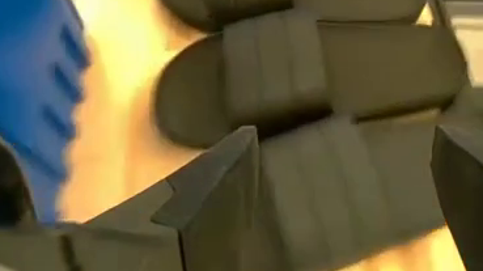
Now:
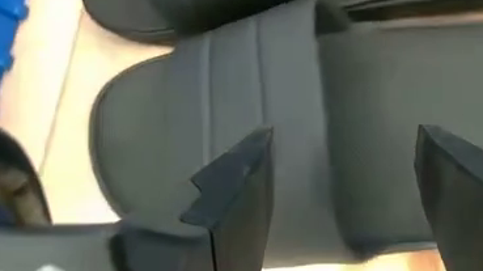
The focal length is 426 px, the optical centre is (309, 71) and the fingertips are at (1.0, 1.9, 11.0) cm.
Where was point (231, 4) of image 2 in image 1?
[289, 117]
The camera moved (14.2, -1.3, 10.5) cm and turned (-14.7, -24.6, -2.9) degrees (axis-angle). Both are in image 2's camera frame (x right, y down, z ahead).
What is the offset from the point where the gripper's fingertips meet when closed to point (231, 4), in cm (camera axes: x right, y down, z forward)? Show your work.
In image 1: (289, 117)
Lens distortion: small
With the camera's turn undone = (289, 117) rotated by (14.7, 24.6, 2.9) degrees = (482, 8)
Disparity in x = 482 - 231 = 251 px
Pixels from centre = 482 - 309 = 173 px
Depth = (focal length * move right - pixels from centre * move ahead) / disparity = (426 * 14.2 - 173 * 10.5) / 251 = (6049.2 - 1816.5) / 251 = 4232.7 / 251 = 16.9 cm
Right of the camera = (x - centre x) * depth / focal length = (231 - 309) * 16.9 / 426 = -3.1 cm
Down from the camera = (y - centre y) * depth / focal length = (4 - 71) * 16.9 / 426 = -2.7 cm
Offset = (right, down, depth) - fingertips = (-3.1, -2.7, 16.9) - (1.0, 1.9, 11.0) = (-4.1, -4.6, 5.9) cm
Would closing now pinch that exact spot? no
